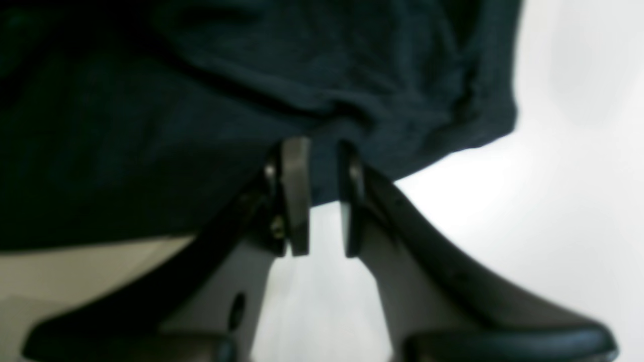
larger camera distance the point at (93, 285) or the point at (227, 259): the point at (93, 285)
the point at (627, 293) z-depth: 19.1 cm
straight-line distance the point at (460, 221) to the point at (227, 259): 13.6 cm
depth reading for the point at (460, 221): 15.5 cm
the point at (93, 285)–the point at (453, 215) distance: 17.0 cm
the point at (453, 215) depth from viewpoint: 15.4 cm
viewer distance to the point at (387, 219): 7.3 cm
